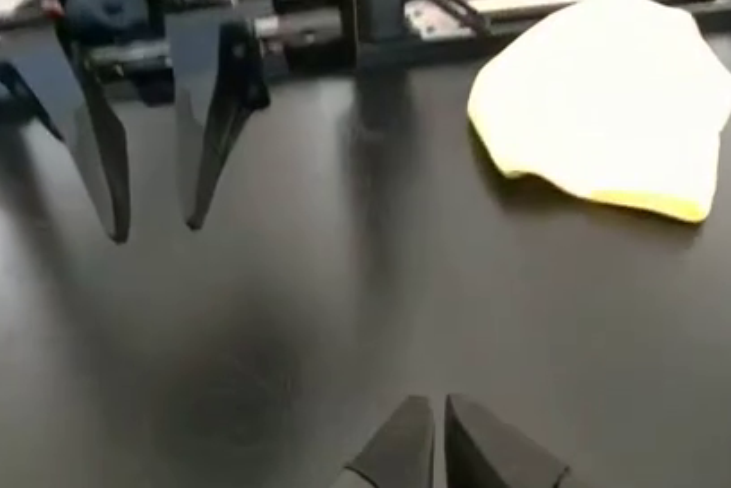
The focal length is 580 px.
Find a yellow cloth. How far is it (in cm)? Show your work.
Position in the image: (604, 97)
Edge pixels: (487, 63), (725, 126)
Size in pixels = √((725 − 487)² + (126 − 63)²) = 246 px
Actual size ≈ 16.4 cm
Depth = focal length × actual size ÷ size in pixels = 580 × 16.4 ÷ 246 = 38.7 cm
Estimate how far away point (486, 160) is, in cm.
38.9
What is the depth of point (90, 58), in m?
0.24
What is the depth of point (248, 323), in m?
0.28
